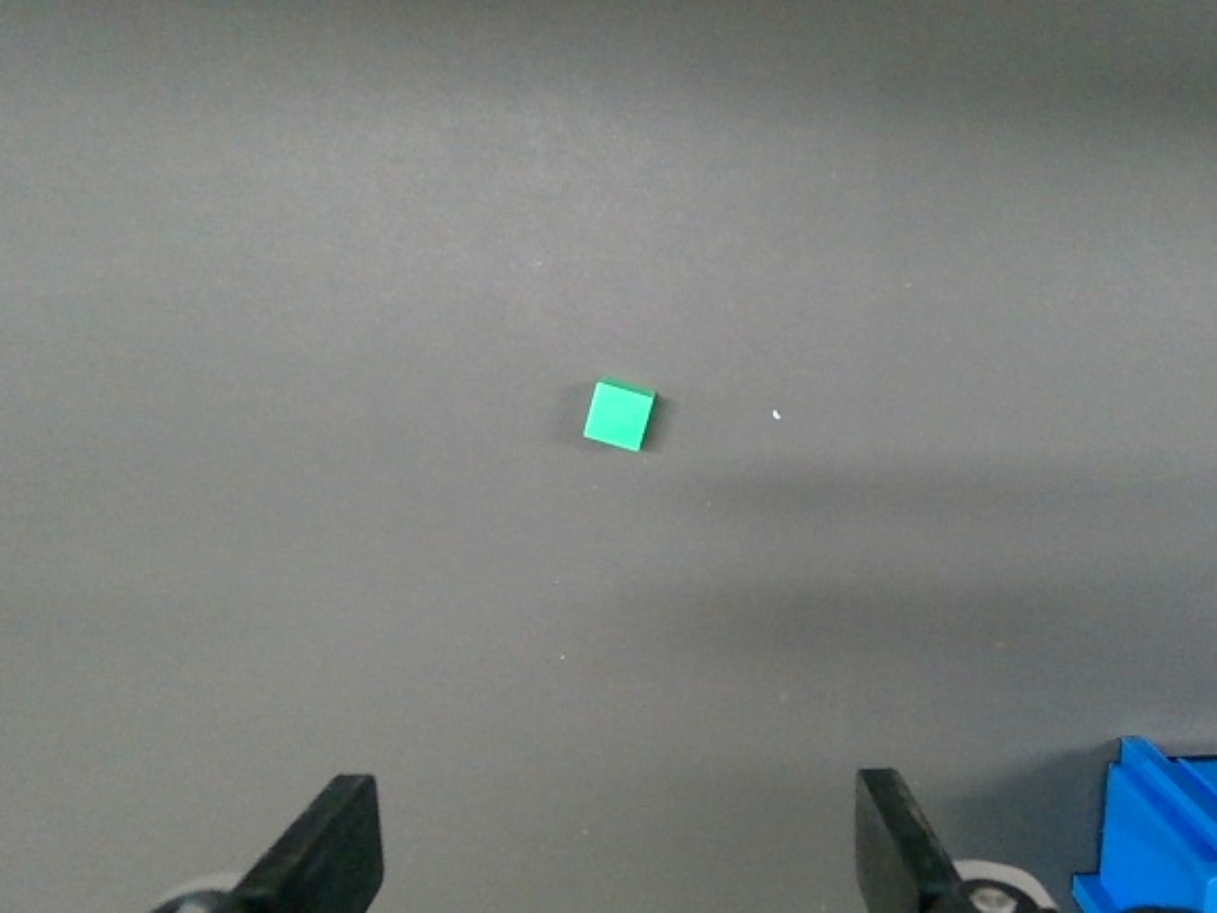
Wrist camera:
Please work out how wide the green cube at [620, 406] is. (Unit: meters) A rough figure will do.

0.04 meters

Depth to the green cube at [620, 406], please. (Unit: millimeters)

507 millimeters

